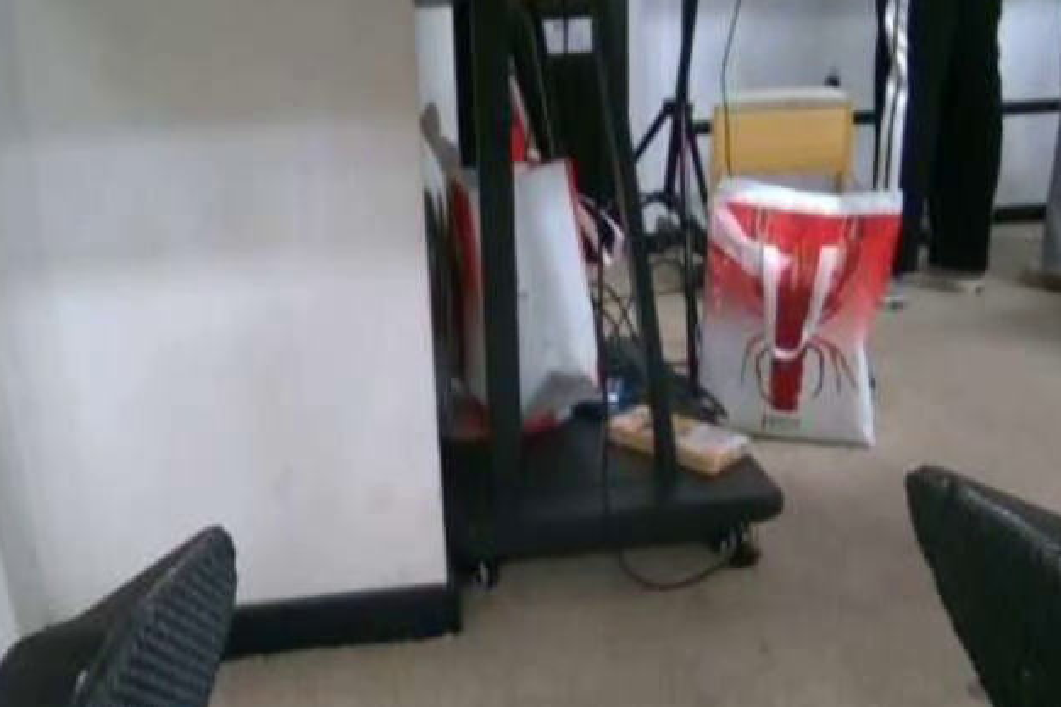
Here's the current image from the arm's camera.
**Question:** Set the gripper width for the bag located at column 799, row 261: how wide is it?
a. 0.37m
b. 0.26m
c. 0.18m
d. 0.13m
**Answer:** b.

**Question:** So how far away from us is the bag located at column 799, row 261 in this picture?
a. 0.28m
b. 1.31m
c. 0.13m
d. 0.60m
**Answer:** b.

